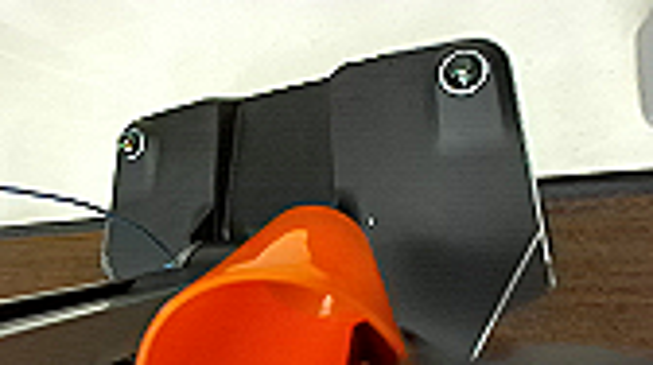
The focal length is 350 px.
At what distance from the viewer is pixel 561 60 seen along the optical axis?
626 mm

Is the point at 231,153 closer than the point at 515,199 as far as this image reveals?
No

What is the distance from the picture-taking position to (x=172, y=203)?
1.850 ft

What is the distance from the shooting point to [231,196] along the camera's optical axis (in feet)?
1.83

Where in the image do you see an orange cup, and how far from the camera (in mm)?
(281, 300), 169 mm

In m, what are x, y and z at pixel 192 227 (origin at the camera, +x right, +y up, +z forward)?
(-0.202, -0.068, 0.532)

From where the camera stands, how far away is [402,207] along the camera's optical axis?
1.376 ft

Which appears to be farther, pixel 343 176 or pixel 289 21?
pixel 289 21

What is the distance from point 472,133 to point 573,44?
0.40 m

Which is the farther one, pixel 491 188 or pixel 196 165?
pixel 196 165

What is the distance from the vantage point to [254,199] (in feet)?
1.78

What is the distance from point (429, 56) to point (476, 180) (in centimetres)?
17.0

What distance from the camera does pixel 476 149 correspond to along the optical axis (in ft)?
1.32

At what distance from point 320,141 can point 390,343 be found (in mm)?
435

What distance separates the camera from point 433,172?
0.42 metres

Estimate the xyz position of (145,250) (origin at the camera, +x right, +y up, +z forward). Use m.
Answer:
(-0.290, -0.110, 0.565)

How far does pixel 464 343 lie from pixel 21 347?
1.170ft

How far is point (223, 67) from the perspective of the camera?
3.000 feet
